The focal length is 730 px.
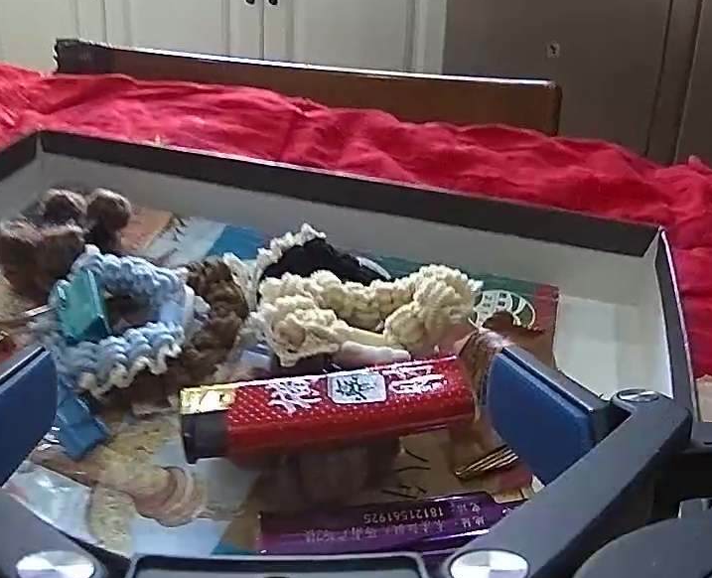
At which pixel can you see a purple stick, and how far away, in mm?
[379, 522], 200 mm

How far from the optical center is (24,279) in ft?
0.926

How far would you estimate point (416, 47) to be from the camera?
5.252 feet

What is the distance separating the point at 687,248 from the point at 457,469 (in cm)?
21.0

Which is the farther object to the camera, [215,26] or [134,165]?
[215,26]

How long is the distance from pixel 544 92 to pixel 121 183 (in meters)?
0.323

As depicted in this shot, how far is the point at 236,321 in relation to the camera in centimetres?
26.1

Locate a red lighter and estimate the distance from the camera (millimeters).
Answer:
(332, 407), 200 millimeters

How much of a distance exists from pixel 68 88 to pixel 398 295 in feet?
1.248

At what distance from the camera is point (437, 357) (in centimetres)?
22.5

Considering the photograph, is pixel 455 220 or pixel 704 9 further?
pixel 704 9

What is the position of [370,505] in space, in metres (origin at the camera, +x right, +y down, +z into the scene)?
(0.005, 0.062, 0.206)

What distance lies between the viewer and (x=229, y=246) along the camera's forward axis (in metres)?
0.333

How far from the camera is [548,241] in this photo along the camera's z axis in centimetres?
31.6

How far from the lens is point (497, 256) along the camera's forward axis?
32.2 cm

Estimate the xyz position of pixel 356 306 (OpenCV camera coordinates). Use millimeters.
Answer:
(0, 6, 242)

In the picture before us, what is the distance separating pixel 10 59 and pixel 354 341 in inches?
80.42

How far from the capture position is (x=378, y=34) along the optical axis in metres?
1.607

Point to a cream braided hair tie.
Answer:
[358,310]

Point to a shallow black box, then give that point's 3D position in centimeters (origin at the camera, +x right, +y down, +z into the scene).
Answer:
(671, 304), at (12.0, 0.9, 26.4)

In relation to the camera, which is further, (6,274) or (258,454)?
(6,274)
